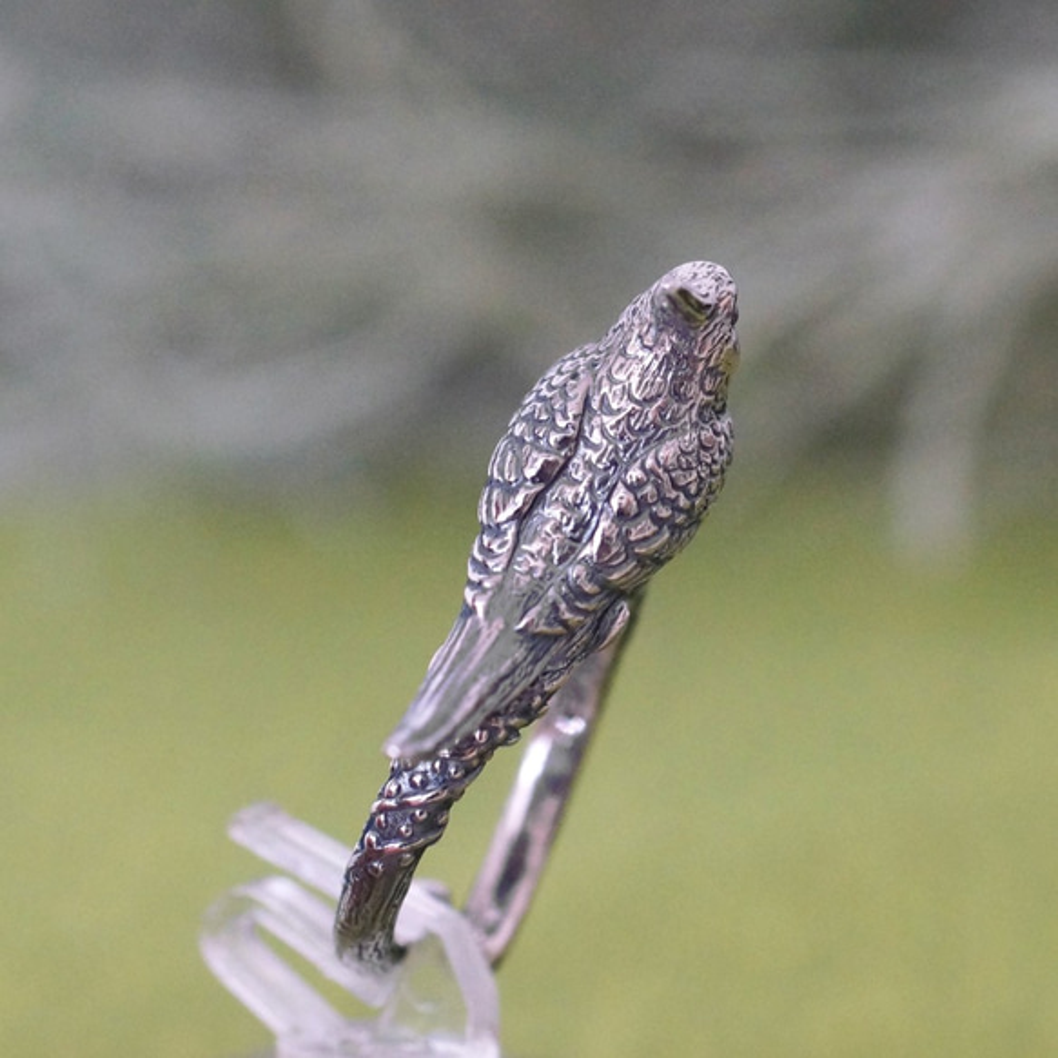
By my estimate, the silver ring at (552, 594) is 6.8 cm from the camera.
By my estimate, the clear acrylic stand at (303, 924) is 8.1 cm from the camera.
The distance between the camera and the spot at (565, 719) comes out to 8.2 cm.
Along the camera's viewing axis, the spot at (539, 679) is 6.8 cm out.
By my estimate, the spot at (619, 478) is 6.8 cm from the camera.
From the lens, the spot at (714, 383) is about 7.0 cm away.
